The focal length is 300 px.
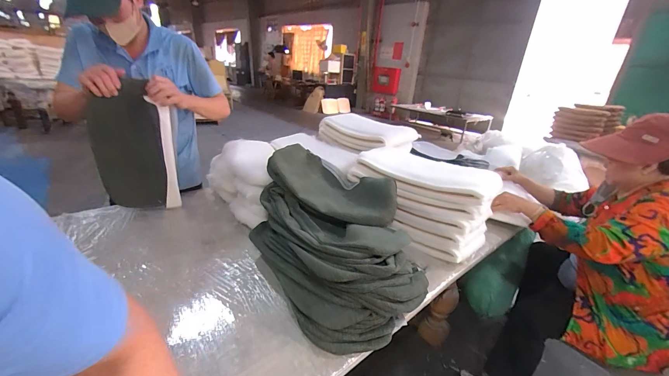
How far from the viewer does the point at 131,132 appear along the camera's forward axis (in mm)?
1001

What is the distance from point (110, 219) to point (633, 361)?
72.76 inches

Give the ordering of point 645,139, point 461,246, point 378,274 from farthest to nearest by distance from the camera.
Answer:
point 645,139
point 461,246
point 378,274

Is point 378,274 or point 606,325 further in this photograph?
point 606,325

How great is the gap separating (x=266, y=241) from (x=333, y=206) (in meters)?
0.22

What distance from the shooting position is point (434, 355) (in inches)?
58.86

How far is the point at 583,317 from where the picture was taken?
104.6cm

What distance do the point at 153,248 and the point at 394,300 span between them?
0.72 meters

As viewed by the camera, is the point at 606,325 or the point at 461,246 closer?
the point at 461,246

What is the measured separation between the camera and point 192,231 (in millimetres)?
1029

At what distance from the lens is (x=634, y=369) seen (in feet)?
3.28

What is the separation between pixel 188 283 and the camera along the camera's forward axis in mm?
783

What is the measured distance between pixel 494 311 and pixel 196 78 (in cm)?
177.2

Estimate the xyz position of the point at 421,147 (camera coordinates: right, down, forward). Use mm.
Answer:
(559, -260, 1895)

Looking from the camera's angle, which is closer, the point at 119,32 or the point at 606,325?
the point at 119,32

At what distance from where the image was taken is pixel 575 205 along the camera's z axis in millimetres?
1376

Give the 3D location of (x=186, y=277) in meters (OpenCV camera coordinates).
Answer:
(-0.400, 0.243, 0.801)

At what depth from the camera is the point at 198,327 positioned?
2.178 ft

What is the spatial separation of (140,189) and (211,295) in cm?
58.4

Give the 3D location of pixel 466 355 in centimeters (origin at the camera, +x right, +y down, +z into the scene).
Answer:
(65.6, 83.4, 146.7)

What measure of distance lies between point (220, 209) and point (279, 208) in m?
0.42

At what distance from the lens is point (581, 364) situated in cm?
142.6

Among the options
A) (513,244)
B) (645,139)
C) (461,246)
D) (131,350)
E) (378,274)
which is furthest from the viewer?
(513,244)
